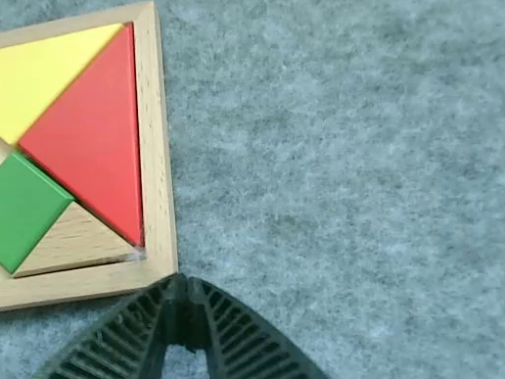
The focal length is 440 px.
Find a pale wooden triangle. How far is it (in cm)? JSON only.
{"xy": [77, 242], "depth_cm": 15.2}
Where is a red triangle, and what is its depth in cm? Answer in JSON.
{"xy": [83, 139], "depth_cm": 16.4}
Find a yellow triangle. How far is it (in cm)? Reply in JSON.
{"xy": [5, 85], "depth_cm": 17.8}
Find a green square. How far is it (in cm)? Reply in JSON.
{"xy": [19, 203], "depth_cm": 16.1}
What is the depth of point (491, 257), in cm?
13.6
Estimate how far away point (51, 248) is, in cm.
15.3
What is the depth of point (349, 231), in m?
0.145
